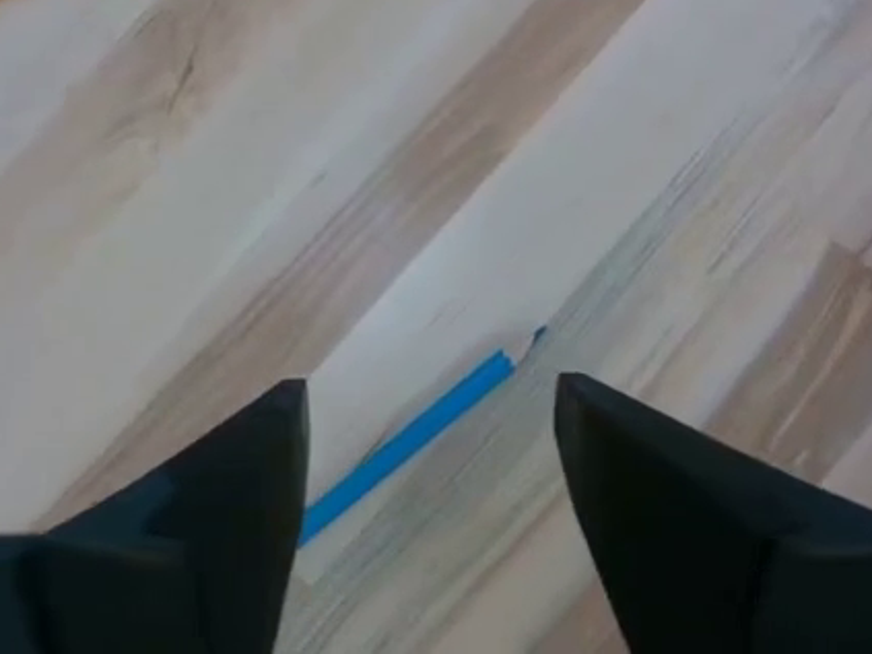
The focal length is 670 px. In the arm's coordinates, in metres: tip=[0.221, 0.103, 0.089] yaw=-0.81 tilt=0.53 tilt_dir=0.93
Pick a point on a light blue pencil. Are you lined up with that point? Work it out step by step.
Light blue pencil: at (495, 368)
Where the gripper would land: (434, 406)
Offset right in the image ≈ 0.019 m
Offset up in the image ≈ 0.011 m
Image right, in the arm's axes = (cos(yaw), sin(yaw)) = (cos(-0.81), sin(-0.81)) = (0.689, -0.724)
Image up, in the arm's axes = (-sin(yaw), cos(yaw)) = (0.724, 0.689)
Move = offset right × image right + offset up × image up = 0.019 × (0.689, -0.724) + 0.011 × (0.724, 0.689) = (0.021, -0.006) m
Goal = tip + move = (0.221, 0.103) + (0.021, -0.006) = (0.242, 0.097) m
Distance to move = √(0.021² + (-0.006)²) = 0.022 m
Lined up (within 0.02 m)? 0.022 ≥ 0.02, so no
